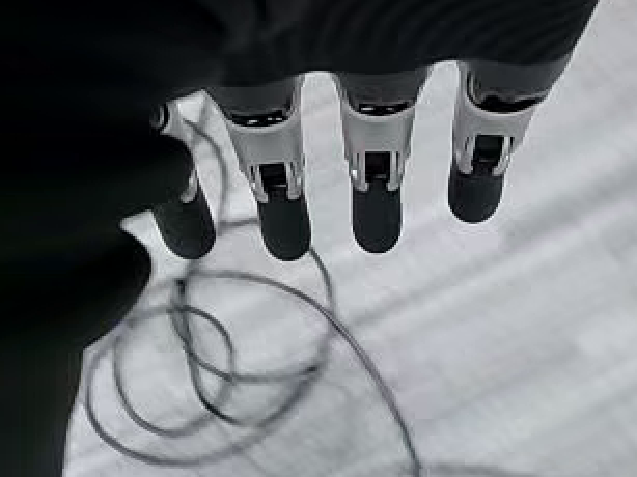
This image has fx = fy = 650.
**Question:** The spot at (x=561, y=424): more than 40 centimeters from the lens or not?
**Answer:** Yes

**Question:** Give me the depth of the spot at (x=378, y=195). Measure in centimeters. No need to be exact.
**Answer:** Somewhere near 18 centimeters.

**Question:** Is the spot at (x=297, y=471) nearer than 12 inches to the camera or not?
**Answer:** No

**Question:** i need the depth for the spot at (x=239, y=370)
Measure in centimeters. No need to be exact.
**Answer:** Roughly 68 centimeters.

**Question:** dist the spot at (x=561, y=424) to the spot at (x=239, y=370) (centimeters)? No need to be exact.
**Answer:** approx 32 centimeters

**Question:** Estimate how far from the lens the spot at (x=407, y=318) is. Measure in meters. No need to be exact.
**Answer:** The spot at (x=407, y=318) sits about 0.65 meters away.

